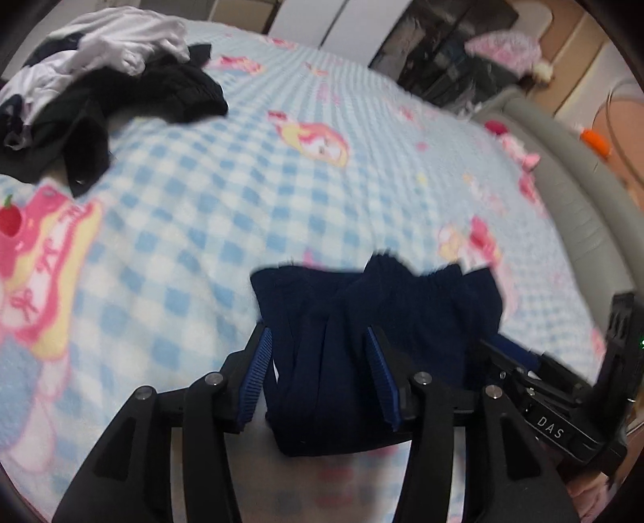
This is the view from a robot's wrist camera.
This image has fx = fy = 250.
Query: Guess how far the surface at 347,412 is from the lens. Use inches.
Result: 3.9 in or so.
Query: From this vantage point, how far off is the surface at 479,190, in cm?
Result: Close to 51.3 cm.
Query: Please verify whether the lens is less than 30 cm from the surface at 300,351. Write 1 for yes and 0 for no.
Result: 1
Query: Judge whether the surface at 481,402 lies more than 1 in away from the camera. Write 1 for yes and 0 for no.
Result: 1
